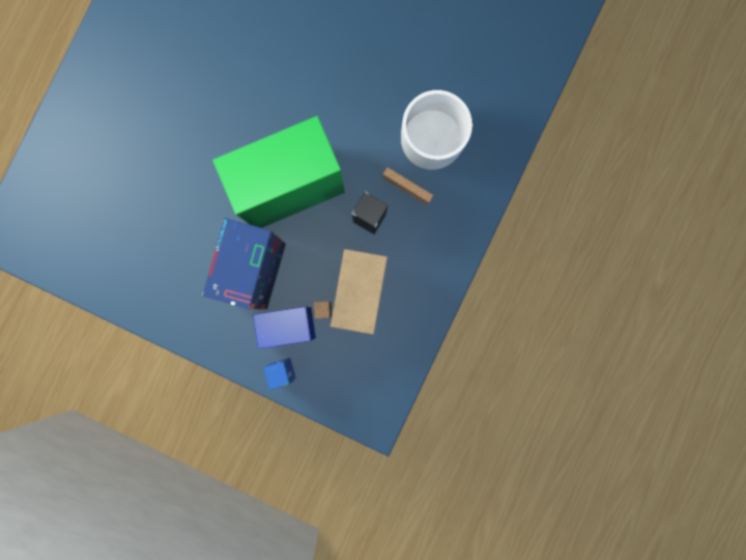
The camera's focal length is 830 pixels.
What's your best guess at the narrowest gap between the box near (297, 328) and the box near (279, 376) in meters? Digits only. 0.021
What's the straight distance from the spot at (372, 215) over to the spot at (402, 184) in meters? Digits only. 0.097
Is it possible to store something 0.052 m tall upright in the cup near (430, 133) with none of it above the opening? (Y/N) Y
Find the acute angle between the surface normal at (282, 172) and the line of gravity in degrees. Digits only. 0
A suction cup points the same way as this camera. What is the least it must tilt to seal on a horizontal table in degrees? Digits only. 2
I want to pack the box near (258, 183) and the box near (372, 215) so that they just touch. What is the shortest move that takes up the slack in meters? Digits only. 0.031
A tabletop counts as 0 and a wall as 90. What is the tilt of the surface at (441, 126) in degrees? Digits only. 0
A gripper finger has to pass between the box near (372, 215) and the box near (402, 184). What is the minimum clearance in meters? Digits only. 0.041
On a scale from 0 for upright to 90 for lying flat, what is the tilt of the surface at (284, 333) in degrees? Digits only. 90
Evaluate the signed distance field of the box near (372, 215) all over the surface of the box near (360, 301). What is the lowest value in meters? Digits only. 0.036
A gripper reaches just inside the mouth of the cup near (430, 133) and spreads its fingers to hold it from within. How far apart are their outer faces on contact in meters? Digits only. 0.081
